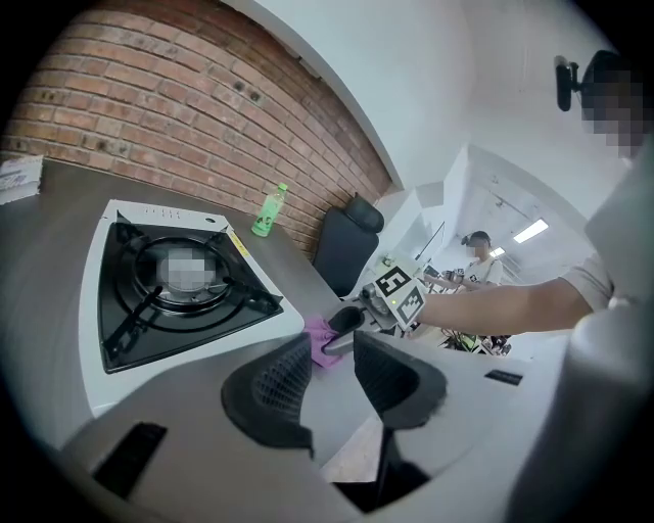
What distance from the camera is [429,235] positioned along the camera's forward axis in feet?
6.497

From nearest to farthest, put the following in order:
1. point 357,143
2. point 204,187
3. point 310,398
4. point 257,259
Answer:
point 310,398, point 257,259, point 204,187, point 357,143

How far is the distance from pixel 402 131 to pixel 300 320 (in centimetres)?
104.4

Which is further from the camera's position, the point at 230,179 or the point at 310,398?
the point at 230,179

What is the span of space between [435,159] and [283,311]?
1397 millimetres

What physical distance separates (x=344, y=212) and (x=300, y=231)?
29.0 cm

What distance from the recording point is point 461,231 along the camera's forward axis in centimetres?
400.1

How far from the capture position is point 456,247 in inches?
138.36

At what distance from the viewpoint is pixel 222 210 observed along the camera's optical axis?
53.5cm

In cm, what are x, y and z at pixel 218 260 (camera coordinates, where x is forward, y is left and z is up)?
(21.2, 17.6, -0.4)

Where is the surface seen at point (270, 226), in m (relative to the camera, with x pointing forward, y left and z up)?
(0.563, 0.229, 0.124)

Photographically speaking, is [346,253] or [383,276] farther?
[346,253]

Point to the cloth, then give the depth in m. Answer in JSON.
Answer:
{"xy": [325, 339], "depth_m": 0.227}

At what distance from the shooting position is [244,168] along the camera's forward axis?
53.1cm

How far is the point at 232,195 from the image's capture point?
0.568m

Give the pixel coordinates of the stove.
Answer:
(97,352)

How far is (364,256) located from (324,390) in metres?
0.963

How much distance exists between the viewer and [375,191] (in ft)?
3.656

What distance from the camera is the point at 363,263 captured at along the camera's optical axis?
1126 millimetres
